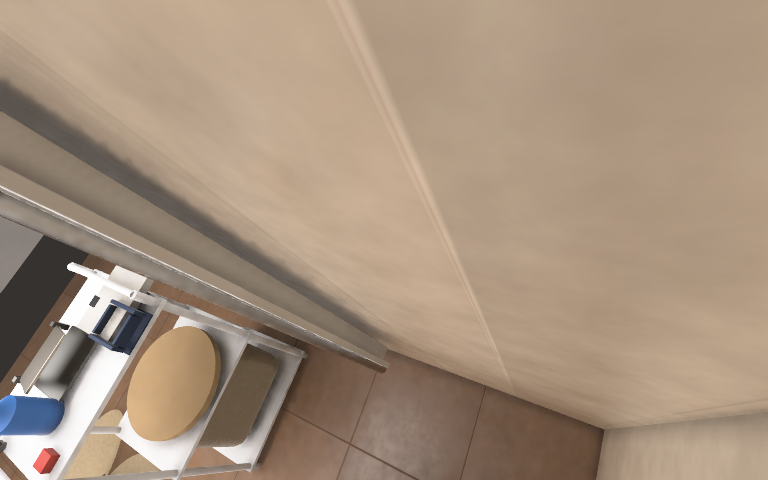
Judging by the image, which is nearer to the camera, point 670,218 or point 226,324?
point 670,218

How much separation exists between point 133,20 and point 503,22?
199mm

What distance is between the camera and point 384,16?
14.3 centimetres

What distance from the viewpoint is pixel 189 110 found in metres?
0.28

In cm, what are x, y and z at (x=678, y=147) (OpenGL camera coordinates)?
(11.6, 3.6, -14.8)

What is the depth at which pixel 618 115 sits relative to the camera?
145 millimetres

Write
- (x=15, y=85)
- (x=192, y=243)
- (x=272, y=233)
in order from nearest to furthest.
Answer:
(x=15, y=85)
(x=272, y=233)
(x=192, y=243)

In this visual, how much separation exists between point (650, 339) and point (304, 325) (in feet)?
2.13

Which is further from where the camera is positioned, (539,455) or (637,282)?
(539,455)

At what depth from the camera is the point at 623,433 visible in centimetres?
110.0

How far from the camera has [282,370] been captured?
1910 millimetres

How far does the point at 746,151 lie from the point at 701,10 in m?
0.07

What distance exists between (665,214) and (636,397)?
23.56 inches

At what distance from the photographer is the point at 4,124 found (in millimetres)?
383

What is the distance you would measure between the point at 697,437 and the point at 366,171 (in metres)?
0.71

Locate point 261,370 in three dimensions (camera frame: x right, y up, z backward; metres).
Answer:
(-0.574, -0.612, -1.756)

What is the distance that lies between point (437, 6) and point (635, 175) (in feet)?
0.38

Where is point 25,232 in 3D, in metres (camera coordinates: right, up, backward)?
(-3.136, 0.066, -3.278)

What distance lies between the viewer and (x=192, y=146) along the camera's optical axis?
343mm

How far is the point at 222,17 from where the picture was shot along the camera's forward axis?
6.96 inches

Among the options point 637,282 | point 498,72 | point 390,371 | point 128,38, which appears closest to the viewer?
point 498,72

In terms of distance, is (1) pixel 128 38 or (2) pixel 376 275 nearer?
(1) pixel 128 38

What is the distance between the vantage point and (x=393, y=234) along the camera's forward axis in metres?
0.36
